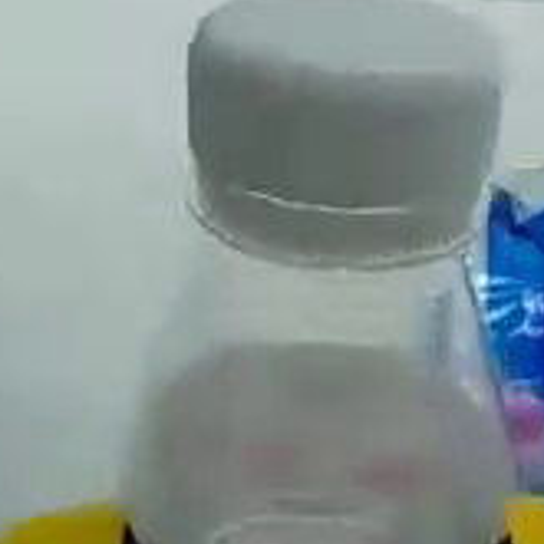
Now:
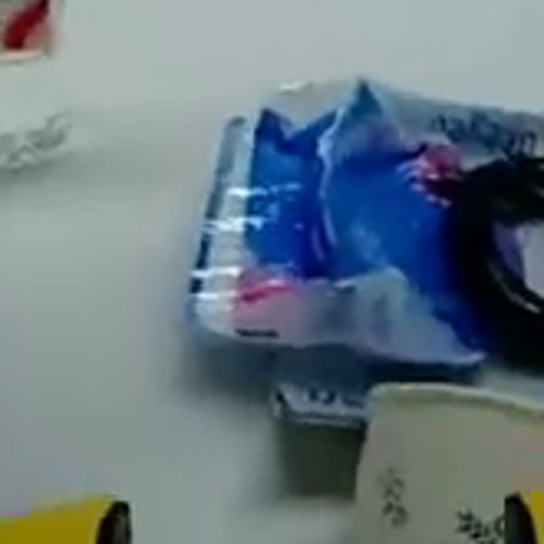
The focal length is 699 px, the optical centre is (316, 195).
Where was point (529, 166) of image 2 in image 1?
out of view
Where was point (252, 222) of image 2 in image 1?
[494, 317]
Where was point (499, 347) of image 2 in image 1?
out of view
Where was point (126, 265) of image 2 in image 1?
hidden
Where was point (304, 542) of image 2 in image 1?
out of view
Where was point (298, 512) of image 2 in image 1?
out of view
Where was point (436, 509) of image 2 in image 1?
out of view
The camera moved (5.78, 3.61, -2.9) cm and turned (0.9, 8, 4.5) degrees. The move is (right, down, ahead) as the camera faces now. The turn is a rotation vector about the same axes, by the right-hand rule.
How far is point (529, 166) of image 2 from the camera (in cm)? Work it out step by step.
In image 1: out of view, so can't triangulate
Depth ≈ 31.8 cm
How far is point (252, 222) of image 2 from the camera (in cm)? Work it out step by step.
In image 1: (494, 317)
Lens distortion: too large to triangulate
Depth ≈ 27.0 cm
